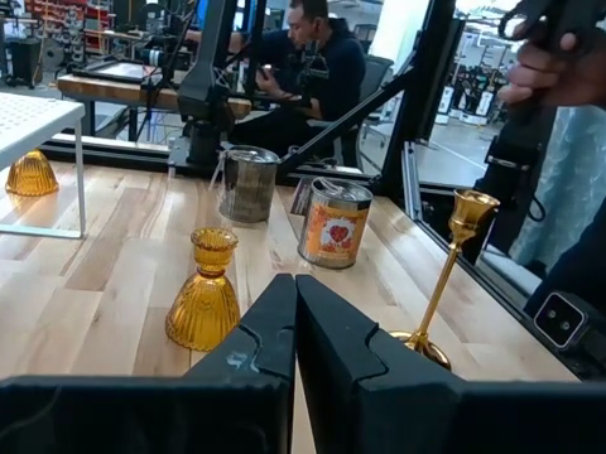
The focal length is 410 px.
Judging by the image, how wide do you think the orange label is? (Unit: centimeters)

roughly 6.6 cm

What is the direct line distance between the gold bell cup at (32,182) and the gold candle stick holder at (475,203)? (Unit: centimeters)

Around 55.8 cm.

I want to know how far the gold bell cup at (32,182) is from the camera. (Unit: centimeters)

Depth: 57.8 cm.

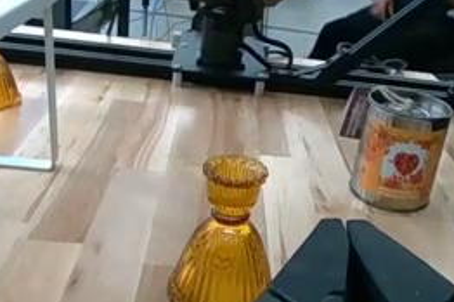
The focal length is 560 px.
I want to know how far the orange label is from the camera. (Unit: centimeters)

Depth: 48.8 cm.

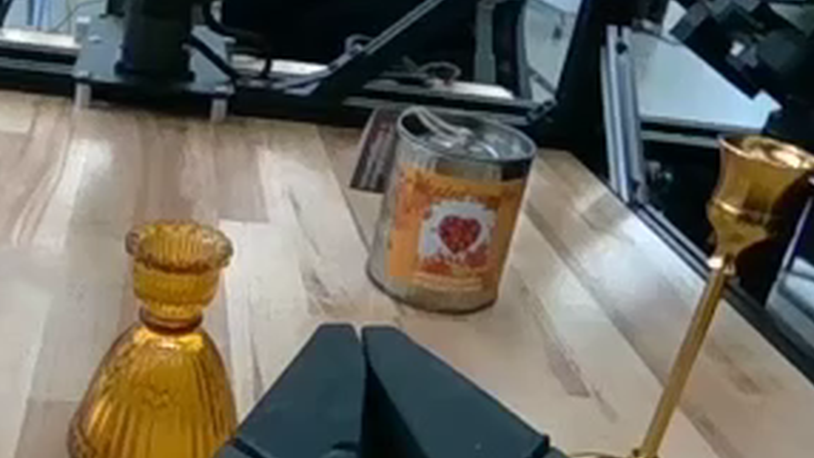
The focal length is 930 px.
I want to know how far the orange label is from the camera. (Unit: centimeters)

Depth: 48.8 cm.

